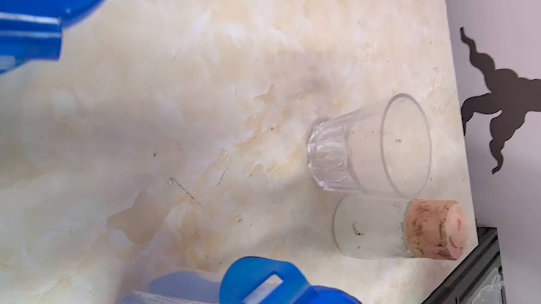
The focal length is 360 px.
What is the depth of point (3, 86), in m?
0.191
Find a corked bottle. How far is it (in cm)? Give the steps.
Pixel: (380, 227)
Endpoints: (334, 226), (469, 228)
Size in the image = sqrt((469 - 334)^2 + (228 - 226)^2) = 135 px
Real size: about 12.3 cm
Distance from the camera = focal length * real size / size in the image = 360 * 12.3 / 135 = 32.8 cm
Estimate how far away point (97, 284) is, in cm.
22.0
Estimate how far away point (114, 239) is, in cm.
22.7
